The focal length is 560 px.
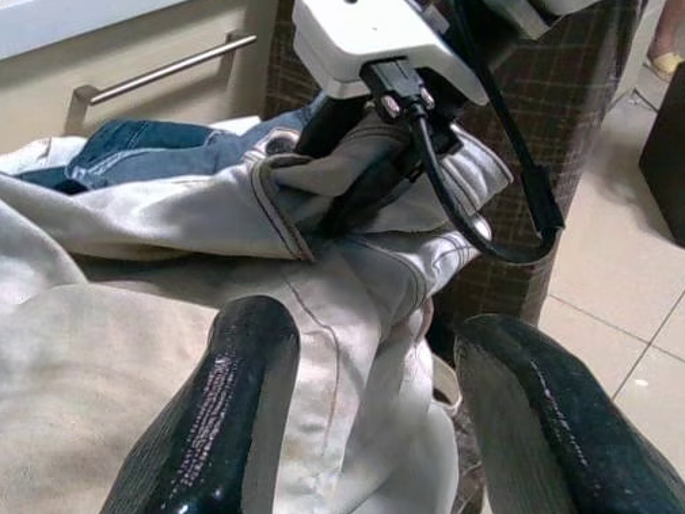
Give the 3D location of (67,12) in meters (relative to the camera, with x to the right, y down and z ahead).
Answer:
(-0.196, -0.174, 0.394)

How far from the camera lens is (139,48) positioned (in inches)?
17.85

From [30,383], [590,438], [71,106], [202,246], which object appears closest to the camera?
[590,438]

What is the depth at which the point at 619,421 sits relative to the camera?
6.6 cm

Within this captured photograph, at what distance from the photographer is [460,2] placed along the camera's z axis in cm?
25.4

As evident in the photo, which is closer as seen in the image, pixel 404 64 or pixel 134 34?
pixel 404 64

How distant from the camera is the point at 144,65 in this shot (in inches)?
18.30

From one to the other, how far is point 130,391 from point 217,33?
408 millimetres

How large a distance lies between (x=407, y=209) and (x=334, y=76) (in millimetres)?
93

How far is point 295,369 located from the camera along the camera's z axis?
9.2 centimetres

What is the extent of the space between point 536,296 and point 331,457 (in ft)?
1.221

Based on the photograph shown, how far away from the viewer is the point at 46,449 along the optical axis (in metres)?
0.162

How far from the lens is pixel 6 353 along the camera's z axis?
19.7cm

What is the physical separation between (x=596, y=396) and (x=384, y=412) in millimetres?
223

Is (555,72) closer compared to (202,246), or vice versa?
(202,246)

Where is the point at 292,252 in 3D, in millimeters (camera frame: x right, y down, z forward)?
(-25, -2, 275)

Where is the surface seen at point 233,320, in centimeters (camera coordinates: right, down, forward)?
(-1.7, 1.0, 8.6)

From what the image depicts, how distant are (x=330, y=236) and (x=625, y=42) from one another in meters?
0.313

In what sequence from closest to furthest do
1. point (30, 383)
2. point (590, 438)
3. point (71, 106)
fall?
1. point (590, 438)
2. point (30, 383)
3. point (71, 106)

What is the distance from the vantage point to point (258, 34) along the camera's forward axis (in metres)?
0.546

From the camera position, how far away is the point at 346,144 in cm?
27.7

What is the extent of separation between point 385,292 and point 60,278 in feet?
0.504

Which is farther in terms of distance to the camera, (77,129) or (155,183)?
(77,129)
